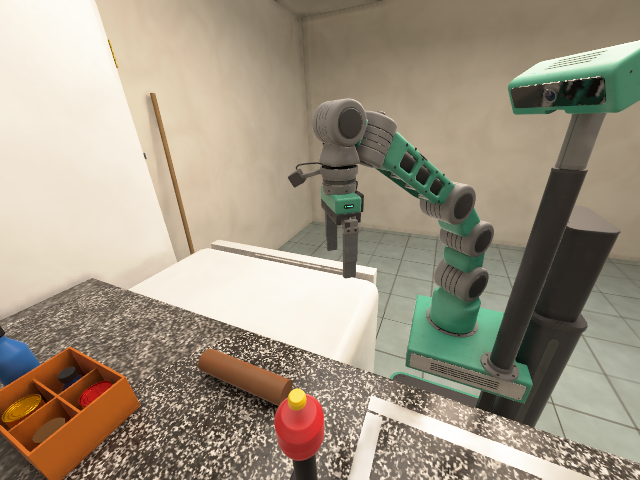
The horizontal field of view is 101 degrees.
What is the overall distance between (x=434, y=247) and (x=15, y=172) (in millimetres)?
3379

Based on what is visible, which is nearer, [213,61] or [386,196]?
[213,61]

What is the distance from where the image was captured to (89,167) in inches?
41.99

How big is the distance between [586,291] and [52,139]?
5.609ft

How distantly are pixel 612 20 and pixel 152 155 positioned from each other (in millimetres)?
3790

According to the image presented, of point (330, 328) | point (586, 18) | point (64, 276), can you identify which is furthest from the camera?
point (586, 18)

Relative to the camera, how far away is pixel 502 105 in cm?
268.1

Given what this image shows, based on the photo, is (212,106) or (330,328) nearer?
(330,328)

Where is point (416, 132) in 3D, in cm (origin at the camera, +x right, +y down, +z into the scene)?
(114.0, -127.0, 309.6)

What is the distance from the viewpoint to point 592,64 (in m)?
0.377

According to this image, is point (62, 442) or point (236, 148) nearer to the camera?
point (62, 442)

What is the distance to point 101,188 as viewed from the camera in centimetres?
111.5

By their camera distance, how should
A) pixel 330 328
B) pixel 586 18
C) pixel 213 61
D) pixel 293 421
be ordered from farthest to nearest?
pixel 586 18 > pixel 213 61 > pixel 330 328 > pixel 293 421

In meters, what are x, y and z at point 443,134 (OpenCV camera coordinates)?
(1.411, -1.205, 2.993)

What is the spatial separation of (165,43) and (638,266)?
4.617 metres

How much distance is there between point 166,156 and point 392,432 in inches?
76.23

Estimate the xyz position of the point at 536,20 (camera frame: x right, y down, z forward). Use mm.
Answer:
(1943, -1970, 2352)

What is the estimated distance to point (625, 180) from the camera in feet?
8.310

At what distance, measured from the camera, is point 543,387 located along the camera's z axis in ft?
2.434

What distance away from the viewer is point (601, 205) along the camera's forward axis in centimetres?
267.9

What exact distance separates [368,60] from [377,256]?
2.253 m

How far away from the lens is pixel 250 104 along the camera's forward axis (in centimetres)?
252.6

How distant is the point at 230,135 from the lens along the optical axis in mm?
2348
